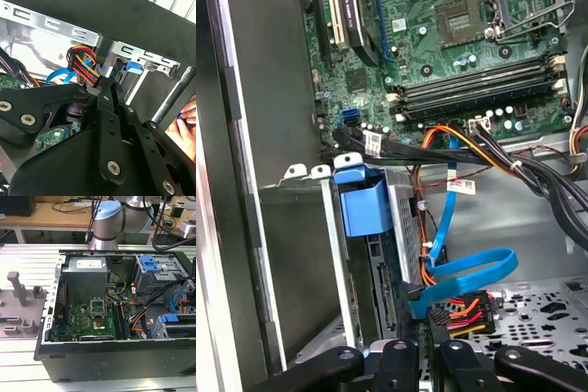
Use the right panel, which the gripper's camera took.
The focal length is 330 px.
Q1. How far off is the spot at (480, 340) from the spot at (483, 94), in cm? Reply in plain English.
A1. A string stretched from the spot at (483, 94) to the spot at (480, 340) would measure 21 cm.

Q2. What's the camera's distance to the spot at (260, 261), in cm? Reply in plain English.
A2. Along the camera's viewing axis, the spot at (260, 261) is 19 cm out.

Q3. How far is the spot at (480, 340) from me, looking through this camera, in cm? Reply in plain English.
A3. The z-distance from the camera to the spot at (480, 340) is 23 cm.

